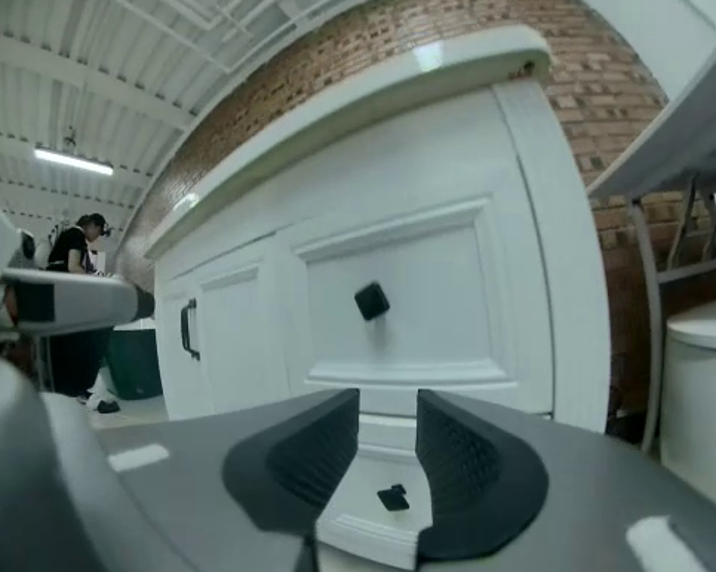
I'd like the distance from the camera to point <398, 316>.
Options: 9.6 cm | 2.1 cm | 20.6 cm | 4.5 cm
20.6 cm
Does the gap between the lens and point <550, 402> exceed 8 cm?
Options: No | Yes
Yes
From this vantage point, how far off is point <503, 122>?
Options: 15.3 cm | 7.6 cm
15.3 cm
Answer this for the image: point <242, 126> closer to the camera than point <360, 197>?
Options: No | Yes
No
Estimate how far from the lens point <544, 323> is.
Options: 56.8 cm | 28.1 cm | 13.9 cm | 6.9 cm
13.9 cm
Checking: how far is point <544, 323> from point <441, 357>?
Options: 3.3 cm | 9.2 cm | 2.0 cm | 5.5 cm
9.2 cm
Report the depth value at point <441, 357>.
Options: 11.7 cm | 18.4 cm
18.4 cm
